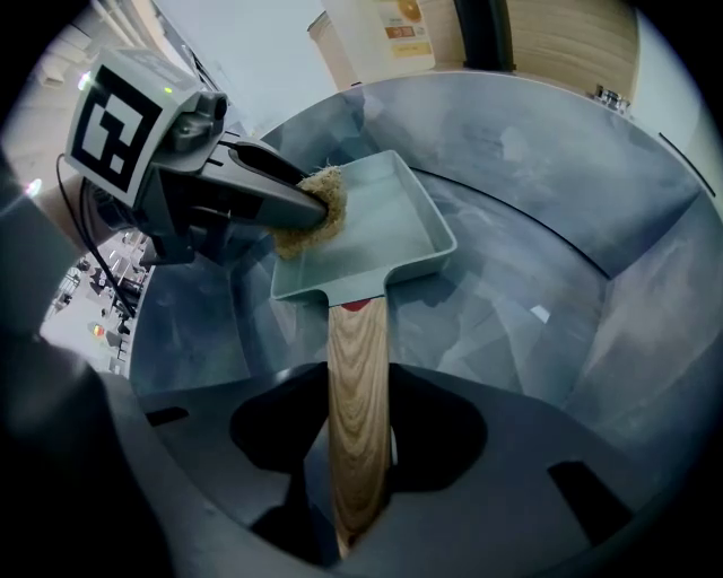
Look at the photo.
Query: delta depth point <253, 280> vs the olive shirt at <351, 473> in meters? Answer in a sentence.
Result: I can't tell, because I don't see any olive shirt.
Query: What's the depth of the scrubber in this frame in meters? Tell me briefly.
Result: Roughly 0.128 m.
